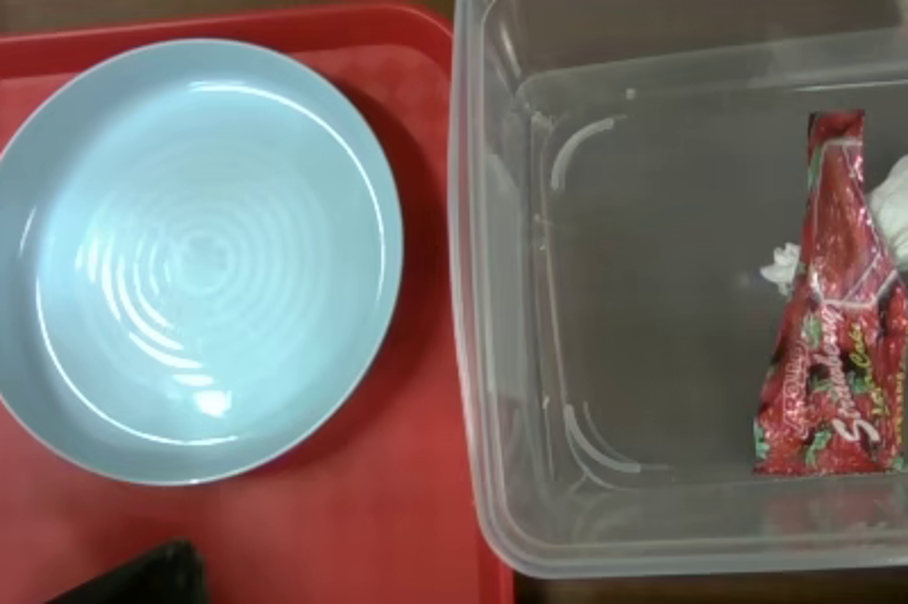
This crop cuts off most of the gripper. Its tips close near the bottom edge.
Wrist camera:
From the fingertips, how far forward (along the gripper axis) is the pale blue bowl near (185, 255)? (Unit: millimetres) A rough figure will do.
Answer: 223 millimeters
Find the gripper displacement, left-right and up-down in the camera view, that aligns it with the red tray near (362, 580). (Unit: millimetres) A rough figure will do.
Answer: Left: 80 millimeters and down: 151 millimeters
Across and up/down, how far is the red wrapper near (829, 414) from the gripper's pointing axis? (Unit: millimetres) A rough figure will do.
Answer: Right: 99 millimeters and down: 78 millimeters
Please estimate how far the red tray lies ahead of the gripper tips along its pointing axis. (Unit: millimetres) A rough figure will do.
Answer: 150 millimeters
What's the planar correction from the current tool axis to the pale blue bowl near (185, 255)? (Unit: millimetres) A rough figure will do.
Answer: Left: 162 millimeters and down: 40 millimeters
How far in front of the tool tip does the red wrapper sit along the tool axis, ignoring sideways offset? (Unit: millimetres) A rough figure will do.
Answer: 159 millimeters
